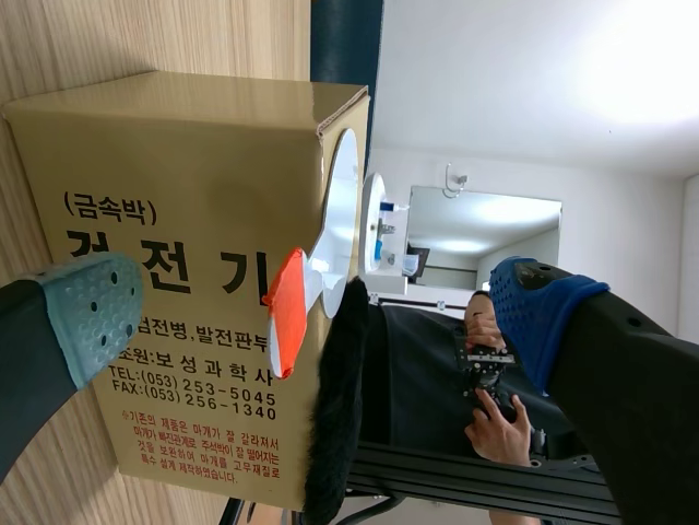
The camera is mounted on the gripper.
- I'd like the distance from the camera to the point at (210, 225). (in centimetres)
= 13.8
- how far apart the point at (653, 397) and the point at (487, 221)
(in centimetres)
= 294.0
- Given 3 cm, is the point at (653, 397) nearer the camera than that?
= no
